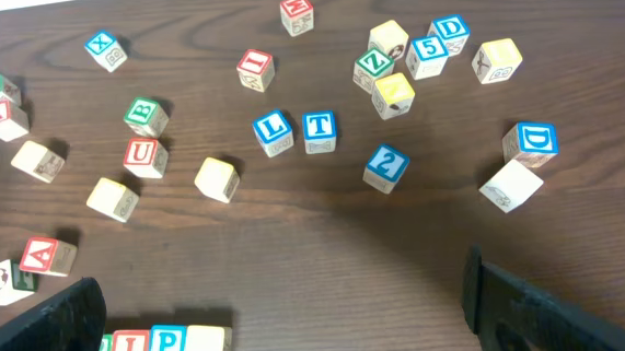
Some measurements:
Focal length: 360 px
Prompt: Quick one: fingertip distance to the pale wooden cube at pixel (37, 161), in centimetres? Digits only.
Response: 36.7

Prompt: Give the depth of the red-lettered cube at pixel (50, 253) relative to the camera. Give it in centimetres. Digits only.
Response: 32.2

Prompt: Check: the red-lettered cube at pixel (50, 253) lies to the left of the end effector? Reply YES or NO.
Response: YES.

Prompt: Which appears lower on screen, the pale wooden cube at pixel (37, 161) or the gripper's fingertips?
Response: The gripper's fingertips.

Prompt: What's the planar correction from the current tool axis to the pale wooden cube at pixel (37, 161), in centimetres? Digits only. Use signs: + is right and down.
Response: [-24.8, 6.7]

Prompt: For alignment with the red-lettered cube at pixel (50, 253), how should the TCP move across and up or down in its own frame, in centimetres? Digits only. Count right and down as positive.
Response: [-20.8, 12.8]

